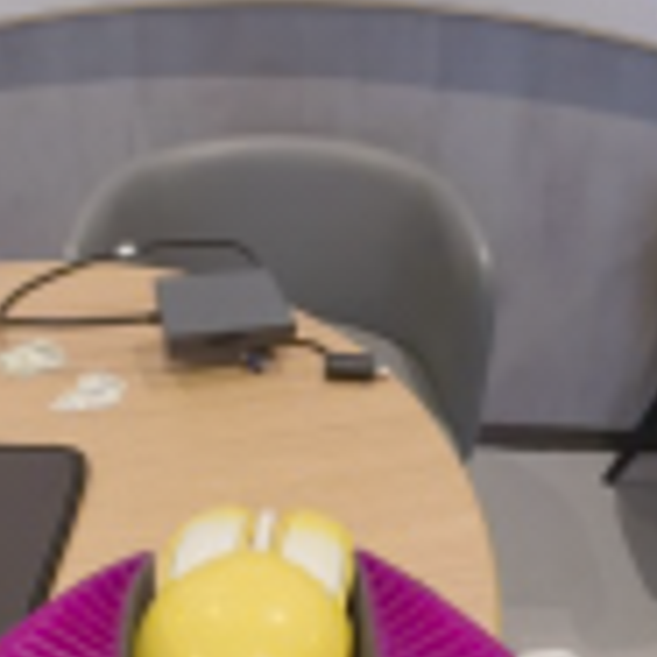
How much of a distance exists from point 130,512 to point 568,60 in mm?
1292

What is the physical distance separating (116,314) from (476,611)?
0.974 feet

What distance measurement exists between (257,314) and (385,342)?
0.809 meters

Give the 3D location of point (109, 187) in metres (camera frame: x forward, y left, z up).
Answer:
(0.920, 0.341, 0.228)

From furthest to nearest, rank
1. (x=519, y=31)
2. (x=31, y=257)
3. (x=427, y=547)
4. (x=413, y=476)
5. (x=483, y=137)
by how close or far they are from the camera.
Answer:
(x=31, y=257), (x=483, y=137), (x=519, y=31), (x=413, y=476), (x=427, y=547)

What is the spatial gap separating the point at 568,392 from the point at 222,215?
1039 mm

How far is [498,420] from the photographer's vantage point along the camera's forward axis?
1.626 metres

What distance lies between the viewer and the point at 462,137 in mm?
1273

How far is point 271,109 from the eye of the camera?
1260mm

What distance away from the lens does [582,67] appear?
117.3 cm

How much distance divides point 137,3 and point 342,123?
50.7 cm

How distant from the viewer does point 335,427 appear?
0.974 feet

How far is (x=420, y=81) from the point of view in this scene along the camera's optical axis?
4.003 ft

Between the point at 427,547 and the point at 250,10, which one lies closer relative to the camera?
the point at 427,547

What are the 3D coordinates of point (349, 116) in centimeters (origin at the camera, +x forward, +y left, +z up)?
(126.3, -5.4, 44.9)

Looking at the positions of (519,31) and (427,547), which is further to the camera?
(519,31)

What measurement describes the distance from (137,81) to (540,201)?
930 mm

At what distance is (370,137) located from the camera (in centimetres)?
128.4

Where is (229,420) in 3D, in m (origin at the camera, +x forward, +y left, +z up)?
(0.295, 0.047, -0.044)

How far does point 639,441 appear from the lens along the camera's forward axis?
1391mm

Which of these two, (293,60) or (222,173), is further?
(293,60)

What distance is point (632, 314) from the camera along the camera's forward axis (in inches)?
57.29

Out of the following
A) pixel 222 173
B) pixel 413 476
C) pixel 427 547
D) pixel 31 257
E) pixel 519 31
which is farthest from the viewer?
pixel 31 257
